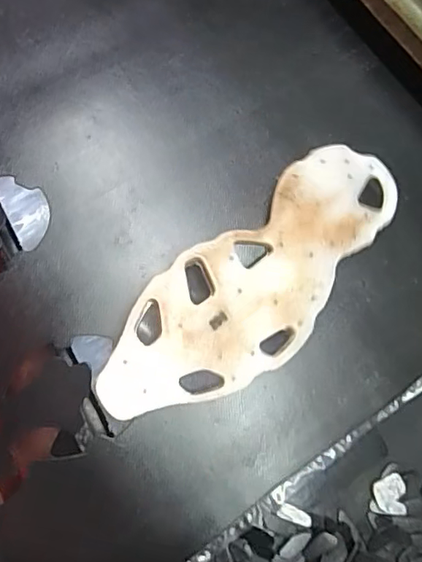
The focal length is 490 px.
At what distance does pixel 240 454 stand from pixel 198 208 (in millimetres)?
182

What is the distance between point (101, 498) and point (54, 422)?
60 millimetres

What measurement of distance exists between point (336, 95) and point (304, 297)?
0.638 feet

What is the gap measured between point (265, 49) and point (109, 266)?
0.25 metres

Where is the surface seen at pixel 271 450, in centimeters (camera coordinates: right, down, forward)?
(3.9, 11.2, 39.5)

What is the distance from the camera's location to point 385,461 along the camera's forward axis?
457 millimetres

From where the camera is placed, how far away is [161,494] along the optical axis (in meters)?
0.38

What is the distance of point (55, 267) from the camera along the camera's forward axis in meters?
0.39

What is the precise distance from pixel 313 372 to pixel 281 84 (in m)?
0.25

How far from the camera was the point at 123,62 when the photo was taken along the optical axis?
0.41m

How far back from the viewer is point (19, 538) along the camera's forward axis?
0.38m

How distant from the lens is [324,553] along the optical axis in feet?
1.41

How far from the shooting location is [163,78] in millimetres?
421

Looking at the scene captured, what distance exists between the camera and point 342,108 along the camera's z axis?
0.44 m

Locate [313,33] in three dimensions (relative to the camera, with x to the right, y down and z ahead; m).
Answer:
(0.099, -0.242, 0.447)

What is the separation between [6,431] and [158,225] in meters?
0.19

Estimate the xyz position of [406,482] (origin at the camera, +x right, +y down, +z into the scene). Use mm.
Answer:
(149, 148, 457)

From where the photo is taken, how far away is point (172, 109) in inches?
16.61
